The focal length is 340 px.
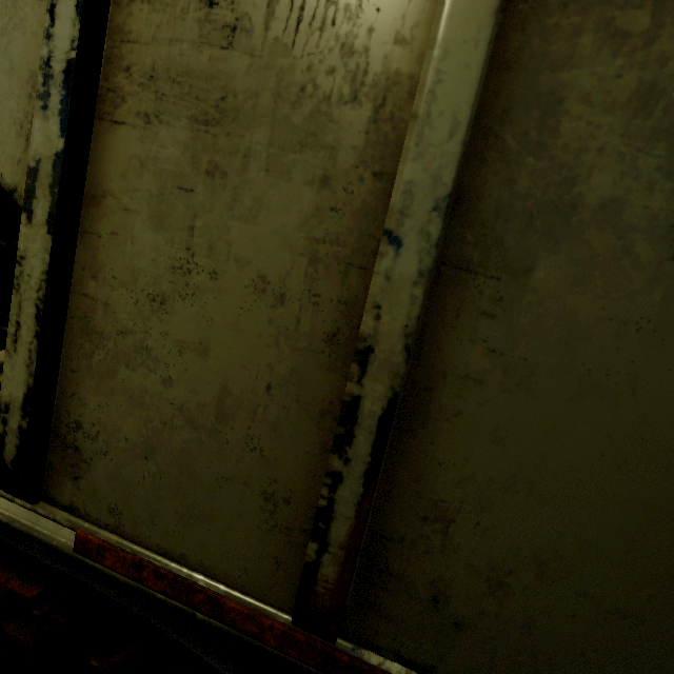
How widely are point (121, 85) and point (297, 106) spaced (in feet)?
1.98

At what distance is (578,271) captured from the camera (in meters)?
0.80

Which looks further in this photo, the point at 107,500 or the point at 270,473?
the point at 107,500

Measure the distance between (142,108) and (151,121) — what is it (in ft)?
0.17

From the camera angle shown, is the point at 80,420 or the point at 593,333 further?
the point at 80,420

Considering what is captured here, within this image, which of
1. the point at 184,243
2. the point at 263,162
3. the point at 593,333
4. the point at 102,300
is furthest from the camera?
the point at 102,300

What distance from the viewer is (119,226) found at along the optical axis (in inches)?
43.0

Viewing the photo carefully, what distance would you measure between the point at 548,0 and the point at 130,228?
1.27 m

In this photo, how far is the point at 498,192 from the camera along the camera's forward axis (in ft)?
2.72

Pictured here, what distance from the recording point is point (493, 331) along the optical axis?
2.79 feet

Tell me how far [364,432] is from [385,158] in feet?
2.35

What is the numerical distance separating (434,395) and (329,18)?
1.04 meters

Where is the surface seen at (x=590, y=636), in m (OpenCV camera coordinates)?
(0.63, 0.74, 0.84)

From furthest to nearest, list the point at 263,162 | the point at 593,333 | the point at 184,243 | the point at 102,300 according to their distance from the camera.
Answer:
the point at 102,300 > the point at 184,243 > the point at 263,162 > the point at 593,333

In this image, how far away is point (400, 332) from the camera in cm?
82

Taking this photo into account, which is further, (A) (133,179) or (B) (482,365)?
(A) (133,179)

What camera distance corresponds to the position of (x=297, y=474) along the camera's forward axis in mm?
997

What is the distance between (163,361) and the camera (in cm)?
108

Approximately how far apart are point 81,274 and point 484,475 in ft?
4.58

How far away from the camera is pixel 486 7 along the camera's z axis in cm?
74

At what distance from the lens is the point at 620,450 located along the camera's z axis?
0.80 metres

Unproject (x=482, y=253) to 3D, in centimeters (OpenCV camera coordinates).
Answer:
(37, -21, 84)

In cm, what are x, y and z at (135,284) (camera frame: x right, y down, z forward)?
(-65, -17, 109)
